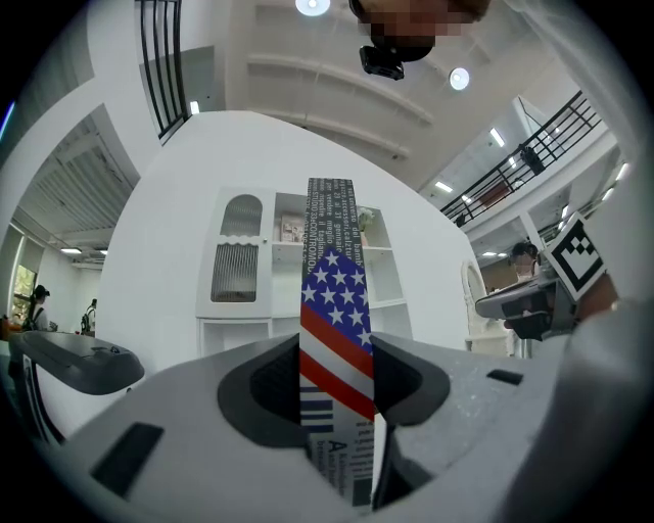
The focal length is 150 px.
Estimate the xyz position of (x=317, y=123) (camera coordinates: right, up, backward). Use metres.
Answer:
(-0.302, 3.454, -3.144)

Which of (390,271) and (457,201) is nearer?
(390,271)

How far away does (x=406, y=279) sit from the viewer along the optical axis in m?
1.110

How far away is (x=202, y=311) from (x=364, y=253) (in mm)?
823

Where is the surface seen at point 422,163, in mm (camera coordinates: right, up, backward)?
(3164, 3243, -4272)

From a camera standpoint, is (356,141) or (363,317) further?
(356,141)

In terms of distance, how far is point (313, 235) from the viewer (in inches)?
4.29

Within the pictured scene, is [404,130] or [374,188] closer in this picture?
[374,188]

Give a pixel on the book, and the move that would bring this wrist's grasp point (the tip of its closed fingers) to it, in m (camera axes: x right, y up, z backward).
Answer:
(336,305), offset (-0.003, 0.023, 0.014)

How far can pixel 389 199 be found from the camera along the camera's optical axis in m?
1.454

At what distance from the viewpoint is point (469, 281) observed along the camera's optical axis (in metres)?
1.488

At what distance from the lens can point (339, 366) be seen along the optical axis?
8.5 centimetres

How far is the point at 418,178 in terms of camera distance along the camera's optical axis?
15.682ft

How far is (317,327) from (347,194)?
0.104m

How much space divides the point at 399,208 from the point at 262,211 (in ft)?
4.303

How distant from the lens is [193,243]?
702 millimetres

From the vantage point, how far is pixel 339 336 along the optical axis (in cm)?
9.1

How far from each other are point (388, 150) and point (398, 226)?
13.916ft
